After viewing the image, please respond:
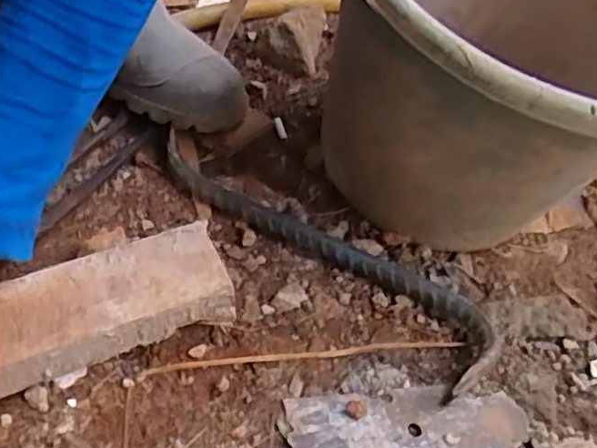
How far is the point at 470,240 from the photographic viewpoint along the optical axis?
49.8 centimetres

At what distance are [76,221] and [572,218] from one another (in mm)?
403

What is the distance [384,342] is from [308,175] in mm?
168

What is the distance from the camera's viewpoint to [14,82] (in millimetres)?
319

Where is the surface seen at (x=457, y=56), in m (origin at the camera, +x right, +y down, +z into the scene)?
(0.081, -0.085, 0.352)

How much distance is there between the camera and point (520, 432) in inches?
16.26

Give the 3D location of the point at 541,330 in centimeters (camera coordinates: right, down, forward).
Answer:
(17.6, 7.9, 48.7)

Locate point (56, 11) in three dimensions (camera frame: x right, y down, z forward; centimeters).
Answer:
(-11.6, -10.1, 31.6)

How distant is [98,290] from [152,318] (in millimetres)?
36

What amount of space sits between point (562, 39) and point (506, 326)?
22.9 centimetres

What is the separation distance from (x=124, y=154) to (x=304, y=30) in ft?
0.720

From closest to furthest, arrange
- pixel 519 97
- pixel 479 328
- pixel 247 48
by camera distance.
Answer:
1. pixel 519 97
2. pixel 479 328
3. pixel 247 48

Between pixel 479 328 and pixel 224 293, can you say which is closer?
pixel 224 293

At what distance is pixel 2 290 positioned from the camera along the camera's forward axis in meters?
0.374

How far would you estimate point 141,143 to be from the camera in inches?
21.14

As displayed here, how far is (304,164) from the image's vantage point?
560mm

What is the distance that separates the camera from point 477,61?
0.351 meters

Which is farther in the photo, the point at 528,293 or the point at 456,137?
the point at 528,293

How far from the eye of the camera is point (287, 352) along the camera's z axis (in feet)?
1.395

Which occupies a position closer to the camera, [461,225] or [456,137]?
[456,137]

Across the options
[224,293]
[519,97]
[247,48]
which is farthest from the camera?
[247,48]

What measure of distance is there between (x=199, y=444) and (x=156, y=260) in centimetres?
11.3

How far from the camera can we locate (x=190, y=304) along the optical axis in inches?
15.23
